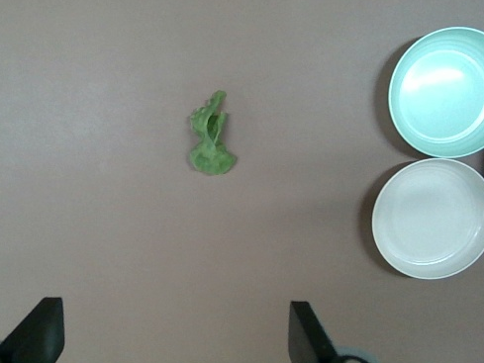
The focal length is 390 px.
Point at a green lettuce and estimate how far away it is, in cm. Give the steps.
Pixel: (211, 136)
Opposite edges: (204, 105), (215, 174)
Size in pixels = sqrt((215 - 204)^2 + (174 - 105)^2) = 70 px
True size: about 11.1 cm
Depth = focal length * true size / size in pixels = 390 * 11.1 / 70 = 61.8 cm
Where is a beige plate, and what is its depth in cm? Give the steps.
Pixel: (434, 218)
Opposite edges: (434, 159), (434, 279)
Size in pixels = 279 - 159 = 120 px
True size: about 19.7 cm
Depth = focal length * true size / size in pixels = 390 * 19.7 / 120 = 64.0 cm
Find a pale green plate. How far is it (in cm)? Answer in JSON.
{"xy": [452, 90], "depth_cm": 60.1}
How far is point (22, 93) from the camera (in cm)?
61.2
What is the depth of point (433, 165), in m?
0.609
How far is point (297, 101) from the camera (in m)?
0.613
